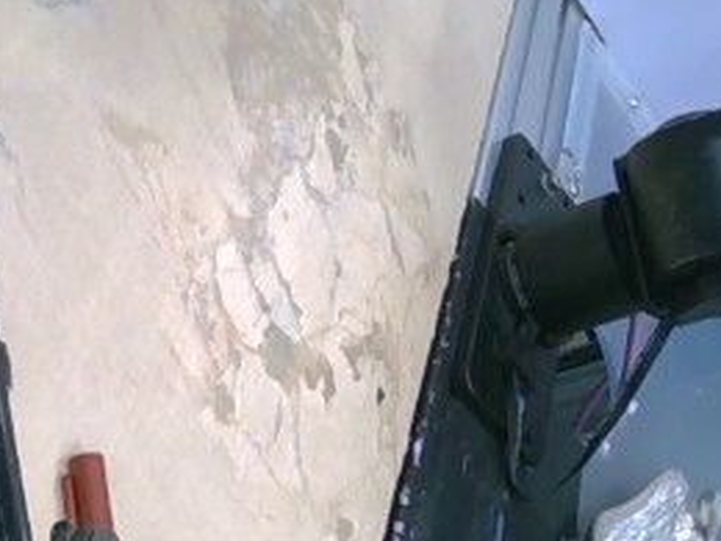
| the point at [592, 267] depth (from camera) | 61.9 centimeters |
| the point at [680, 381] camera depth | 81.1 centimeters |
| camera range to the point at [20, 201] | 39.2 centimeters |
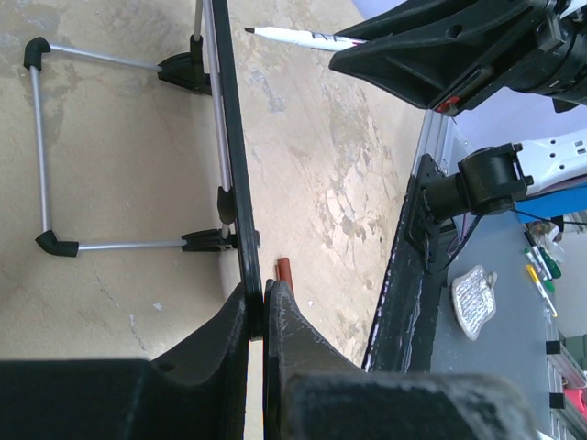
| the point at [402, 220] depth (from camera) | 57.6 centimeters |
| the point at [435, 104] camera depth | 28.9 centimeters |
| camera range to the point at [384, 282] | 50.6 centimeters |
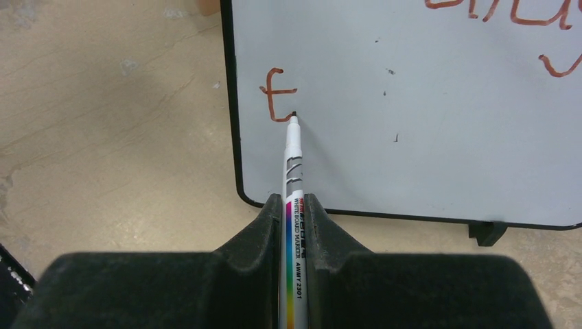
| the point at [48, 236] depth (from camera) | 25.2 centimeters |
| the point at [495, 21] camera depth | 14.3 centimeters |
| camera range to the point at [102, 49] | 28.2 centimeters |
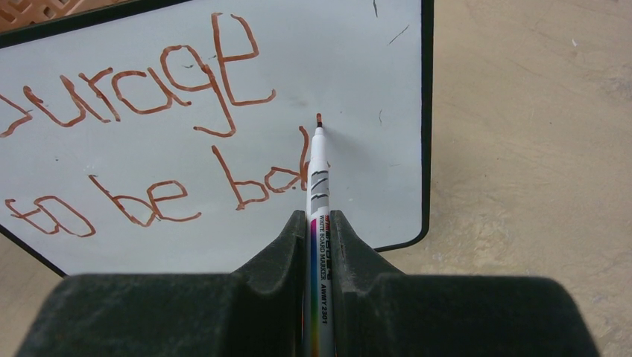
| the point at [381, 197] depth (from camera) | 22.7 centimeters |
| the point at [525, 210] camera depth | 29.6 centimeters |
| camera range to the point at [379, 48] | 15.7 centimeters |
